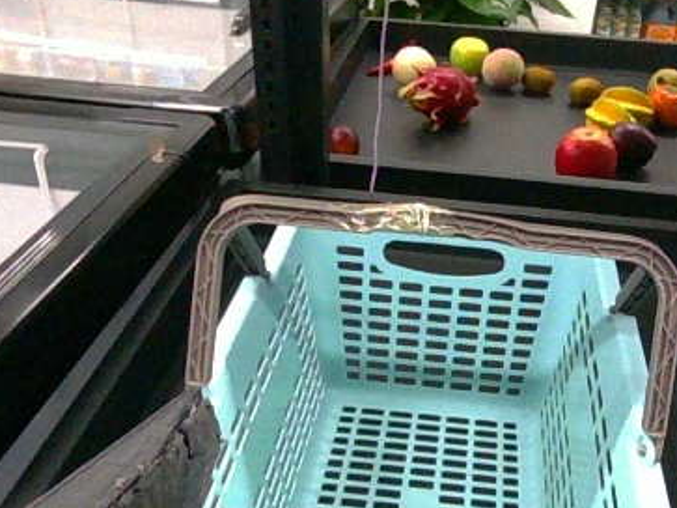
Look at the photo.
1. Depth estimate for point (377, 333), please. Tell me briefly.
Depth: 28.7 inches.
2. Estimate the true distance between point (459, 277) and point (377, 333). Tell me briefly.
roughly 4.0 inches
3. Point (459, 277) — depth? Tell me briefly.
About 26.9 inches.
4. How far into the scene is point (241, 393), counting from the camera? Tell me briefly.
Around 20.4 inches.
